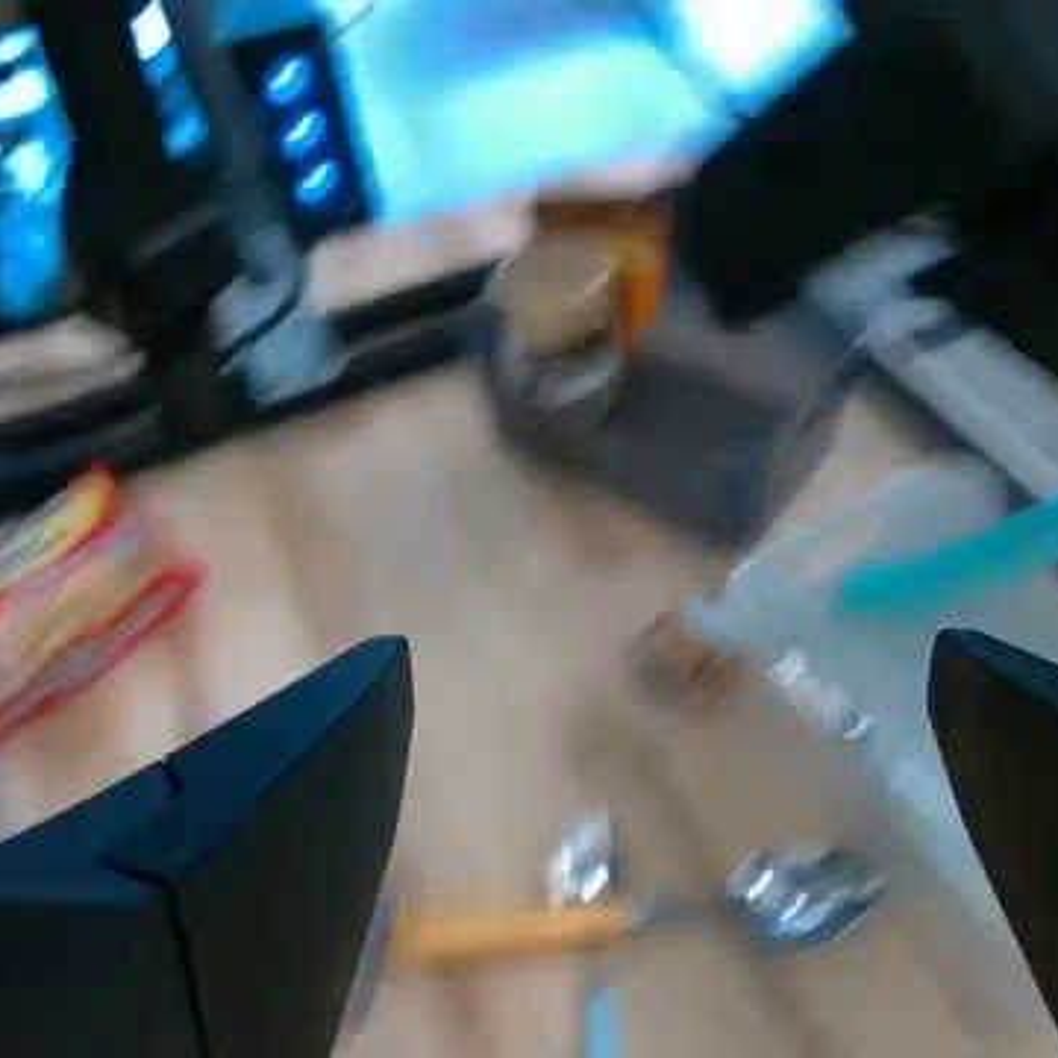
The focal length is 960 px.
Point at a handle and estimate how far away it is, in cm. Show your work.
Position in the image: (436, 941)
Edges: (394, 945), (631, 928)
Size in pixels = sqrt((631 - 394)**2 + (945 - 928)**2) = 238 px
Physical size ~ 9.5 cm
Distance = focal length * physical size / size in pixels = 960 * 9.5 / 238 = 38.3 cm
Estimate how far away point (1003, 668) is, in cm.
9.3
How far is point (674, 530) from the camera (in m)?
0.519
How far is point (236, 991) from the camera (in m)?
0.066
